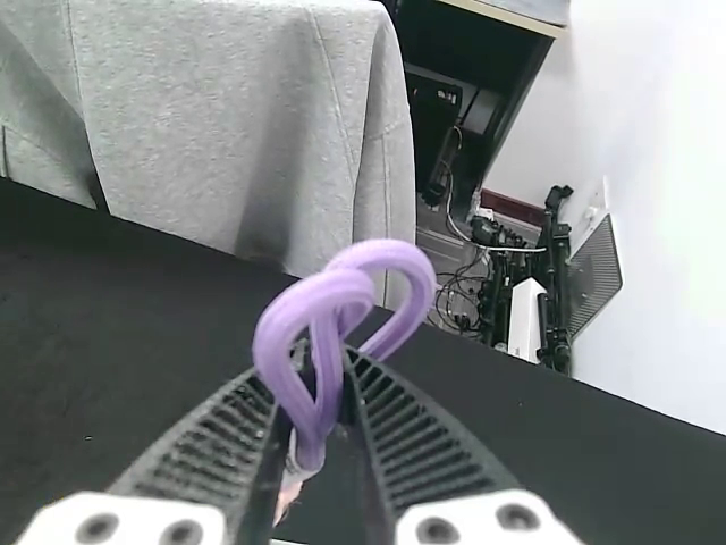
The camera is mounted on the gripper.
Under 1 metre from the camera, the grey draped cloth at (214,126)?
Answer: yes
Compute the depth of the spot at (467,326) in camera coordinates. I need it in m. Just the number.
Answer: 1.513
